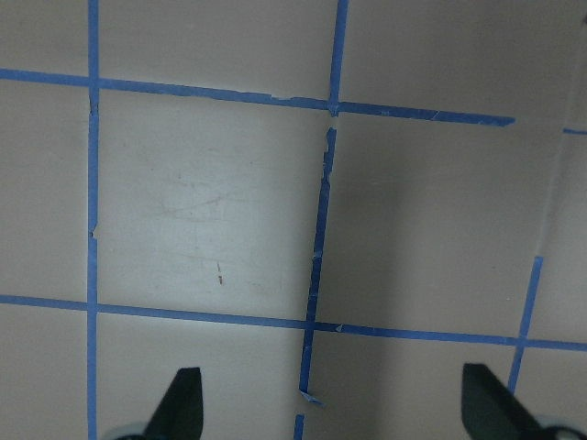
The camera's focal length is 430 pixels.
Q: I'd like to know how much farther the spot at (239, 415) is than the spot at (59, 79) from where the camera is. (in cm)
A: 7.7cm
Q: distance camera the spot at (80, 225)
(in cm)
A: 44.9cm
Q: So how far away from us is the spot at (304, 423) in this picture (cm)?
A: 49.9cm
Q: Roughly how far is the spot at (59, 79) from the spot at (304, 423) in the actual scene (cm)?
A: 45.6cm
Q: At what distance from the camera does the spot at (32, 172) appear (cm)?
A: 43.7cm
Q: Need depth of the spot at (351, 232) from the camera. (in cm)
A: 45.3cm
